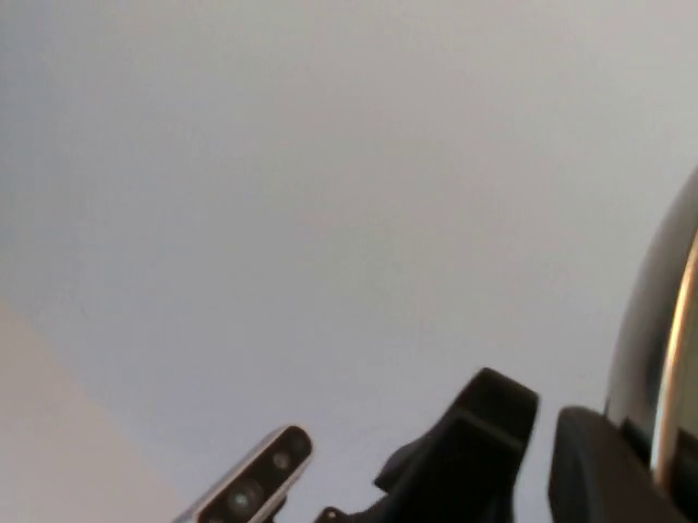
camera range to point (458, 72): 63.3 cm
estimated depth of point (406, 307): 78.0 cm
range point (406, 307) to point (447, 228): 12.2 cm
lens-to-point (551, 412) distance: 74.3 cm
